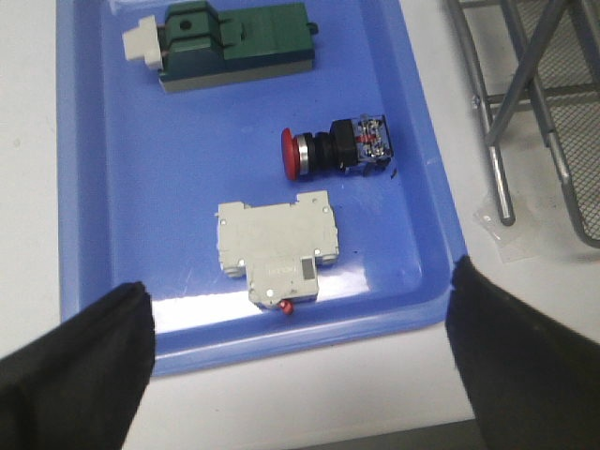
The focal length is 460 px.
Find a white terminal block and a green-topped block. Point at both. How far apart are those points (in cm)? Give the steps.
White terminal block: pixel (277, 247), depth ≈ 29.6 cm
Green-topped block: pixel (235, 42), depth ≈ 34.3 cm
Offset in the image plane ≈ 15.2 cm
Depth offset = 34.3 − 29.6 = 4.7 cm
Distance = √(offset in the image plane² + depth offset²) = √(15.2² + 4.7²) = 15.9 cm
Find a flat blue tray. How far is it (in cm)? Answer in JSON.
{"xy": [104, 187], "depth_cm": 33.9}
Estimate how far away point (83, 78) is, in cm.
35.3
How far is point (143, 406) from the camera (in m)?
0.302
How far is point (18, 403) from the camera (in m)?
0.062
